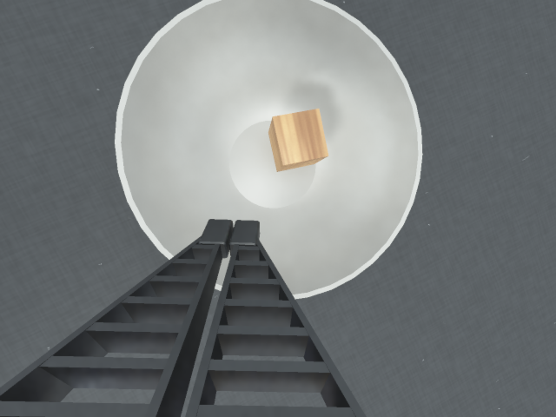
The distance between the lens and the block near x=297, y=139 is 14.1 cm.
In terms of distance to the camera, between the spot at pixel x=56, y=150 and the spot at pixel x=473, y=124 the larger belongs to the spot at pixel x=473, y=124.
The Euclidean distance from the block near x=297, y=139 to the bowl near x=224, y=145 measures 6.2 cm.
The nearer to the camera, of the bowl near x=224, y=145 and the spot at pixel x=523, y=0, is the bowl near x=224, y=145.
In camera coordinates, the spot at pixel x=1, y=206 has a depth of 15.2 cm.
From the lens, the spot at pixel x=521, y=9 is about 20.5 cm away.
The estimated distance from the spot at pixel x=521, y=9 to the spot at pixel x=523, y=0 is 0.9 cm.
